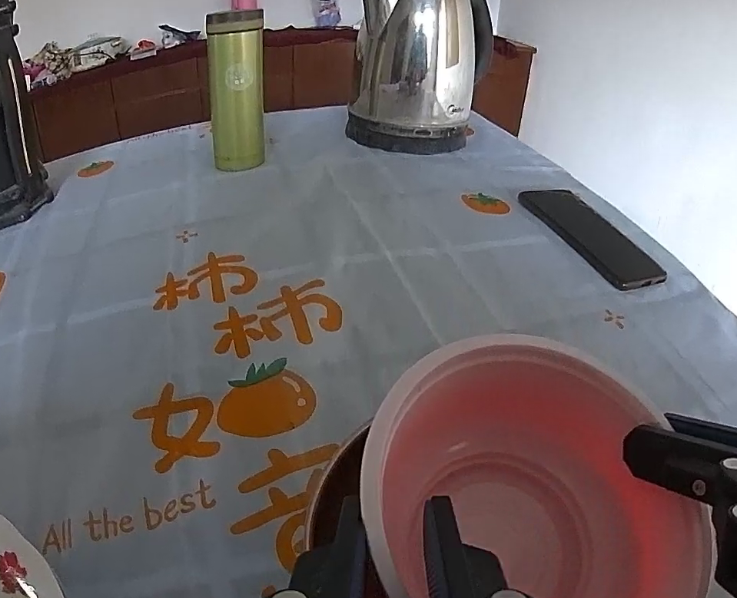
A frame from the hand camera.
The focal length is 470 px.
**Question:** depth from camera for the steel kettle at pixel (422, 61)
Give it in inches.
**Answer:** Approx. 20.4 in

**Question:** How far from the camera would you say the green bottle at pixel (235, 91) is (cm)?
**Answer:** Approx. 45.9 cm

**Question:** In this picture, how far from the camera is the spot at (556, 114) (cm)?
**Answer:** Approx. 210.8 cm

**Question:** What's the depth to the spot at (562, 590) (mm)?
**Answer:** Approx. 131 mm

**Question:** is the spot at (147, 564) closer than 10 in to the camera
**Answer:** Yes

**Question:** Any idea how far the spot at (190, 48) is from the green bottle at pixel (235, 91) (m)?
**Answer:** Approx. 1.781 m

